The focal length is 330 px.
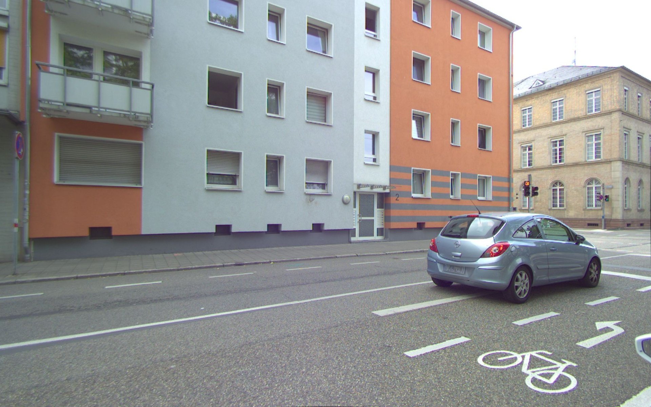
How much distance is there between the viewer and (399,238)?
614 inches

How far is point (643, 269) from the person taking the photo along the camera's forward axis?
8.09 meters

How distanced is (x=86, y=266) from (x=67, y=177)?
310cm

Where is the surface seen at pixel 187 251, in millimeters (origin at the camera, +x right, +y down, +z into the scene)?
(-4558, 1413, 10845)

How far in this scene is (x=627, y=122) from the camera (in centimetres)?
3083

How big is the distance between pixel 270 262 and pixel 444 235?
17.7 ft

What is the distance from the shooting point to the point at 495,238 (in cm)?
535

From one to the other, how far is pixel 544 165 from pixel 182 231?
35943 mm

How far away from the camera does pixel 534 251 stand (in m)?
5.60

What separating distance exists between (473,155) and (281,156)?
37.9 feet

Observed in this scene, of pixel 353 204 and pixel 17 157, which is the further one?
pixel 353 204

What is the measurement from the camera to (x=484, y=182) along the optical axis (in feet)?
64.2

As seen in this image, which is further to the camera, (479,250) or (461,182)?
(461,182)

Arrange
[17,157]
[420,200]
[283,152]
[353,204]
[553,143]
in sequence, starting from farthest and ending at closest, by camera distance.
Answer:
[553,143] > [420,200] > [353,204] > [283,152] > [17,157]

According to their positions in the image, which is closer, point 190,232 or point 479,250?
point 479,250

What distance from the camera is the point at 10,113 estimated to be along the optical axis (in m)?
8.69

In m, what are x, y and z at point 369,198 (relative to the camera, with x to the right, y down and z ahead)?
(1.95, -0.32, 15.60)

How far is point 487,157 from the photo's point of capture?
1930cm

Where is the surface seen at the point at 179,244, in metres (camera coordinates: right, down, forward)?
(-4.91, 1.23, 11.08)

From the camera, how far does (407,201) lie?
1604cm

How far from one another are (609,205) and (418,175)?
77.8ft

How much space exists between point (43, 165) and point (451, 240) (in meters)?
10.6

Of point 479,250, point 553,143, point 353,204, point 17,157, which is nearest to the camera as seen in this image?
point 479,250
